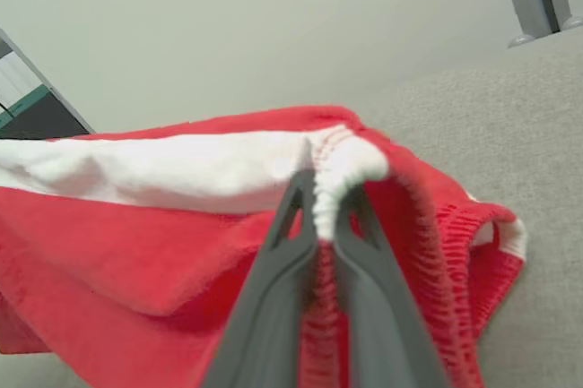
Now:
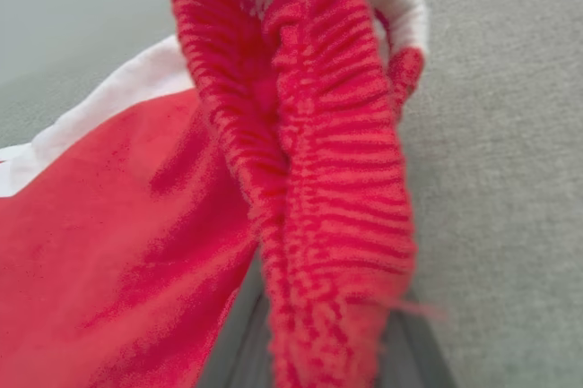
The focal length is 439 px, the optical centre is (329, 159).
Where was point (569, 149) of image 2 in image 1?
out of view
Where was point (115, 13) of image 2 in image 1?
[299, 89]
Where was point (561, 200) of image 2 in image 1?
out of view
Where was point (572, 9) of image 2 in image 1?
out of view
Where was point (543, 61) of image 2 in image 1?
out of view
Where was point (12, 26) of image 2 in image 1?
[216, 99]
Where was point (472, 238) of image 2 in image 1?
out of view
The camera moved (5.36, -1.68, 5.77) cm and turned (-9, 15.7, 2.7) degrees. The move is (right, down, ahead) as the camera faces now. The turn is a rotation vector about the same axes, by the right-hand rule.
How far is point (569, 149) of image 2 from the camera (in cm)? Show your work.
Same point in image 1: out of view, so can't triangulate
Depth by eye ≈ 12.1 cm
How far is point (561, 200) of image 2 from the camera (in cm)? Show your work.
Same point in image 1: out of view, so can't triangulate
Depth by eye ≈ 11.2 cm
